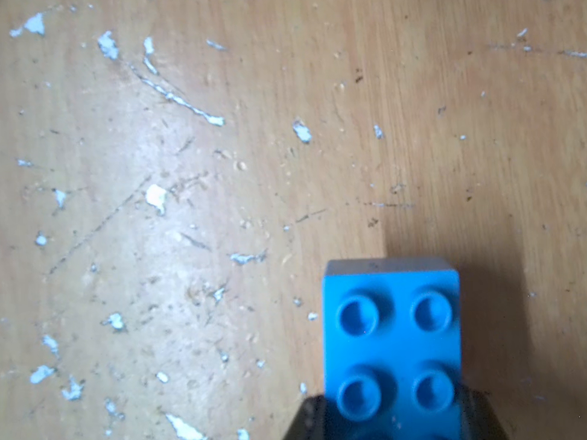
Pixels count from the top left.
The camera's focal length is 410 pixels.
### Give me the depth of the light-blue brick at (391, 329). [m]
0.087 m

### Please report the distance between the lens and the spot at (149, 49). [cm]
14.5 cm

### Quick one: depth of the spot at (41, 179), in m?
0.157 m

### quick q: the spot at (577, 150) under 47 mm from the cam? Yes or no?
no

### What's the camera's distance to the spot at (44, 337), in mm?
161 mm

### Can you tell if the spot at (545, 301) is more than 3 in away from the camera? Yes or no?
yes

